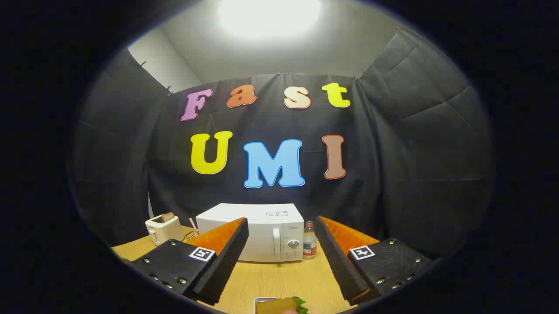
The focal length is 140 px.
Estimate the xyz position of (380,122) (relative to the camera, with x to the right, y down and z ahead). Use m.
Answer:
(0.662, -0.313, 0.784)

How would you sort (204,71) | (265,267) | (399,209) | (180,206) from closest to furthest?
(265,267)
(399,209)
(180,206)
(204,71)

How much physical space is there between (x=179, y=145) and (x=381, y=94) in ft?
4.985

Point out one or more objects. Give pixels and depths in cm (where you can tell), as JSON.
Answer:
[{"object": "white toaster", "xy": [164, 229]}, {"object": "white microwave", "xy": [262, 233], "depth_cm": 41.9}, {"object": "vertical handle", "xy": [276, 244], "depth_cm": 41.5}, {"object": "small bottle", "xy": [309, 245], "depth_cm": 44.7}, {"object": "wooden table", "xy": [280, 279]}]

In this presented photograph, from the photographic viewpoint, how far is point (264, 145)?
0.843 m

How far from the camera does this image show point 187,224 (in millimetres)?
725

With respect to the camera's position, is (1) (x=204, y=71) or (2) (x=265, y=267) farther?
(1) (x=204, y=71)

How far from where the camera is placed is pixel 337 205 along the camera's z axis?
2.627 ft

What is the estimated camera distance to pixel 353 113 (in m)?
0.864

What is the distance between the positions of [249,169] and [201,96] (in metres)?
0.824

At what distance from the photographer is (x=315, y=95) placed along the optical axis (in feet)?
2.983

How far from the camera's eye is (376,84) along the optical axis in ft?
2.538

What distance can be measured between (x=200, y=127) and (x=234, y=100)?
338 mm

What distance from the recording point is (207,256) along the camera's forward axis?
62mm

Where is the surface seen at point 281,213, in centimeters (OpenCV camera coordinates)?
(-0.8, 22.4, 51.6)

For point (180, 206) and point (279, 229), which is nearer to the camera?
point (279, 229)

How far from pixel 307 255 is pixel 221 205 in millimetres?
471

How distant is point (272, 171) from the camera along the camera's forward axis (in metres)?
0.816
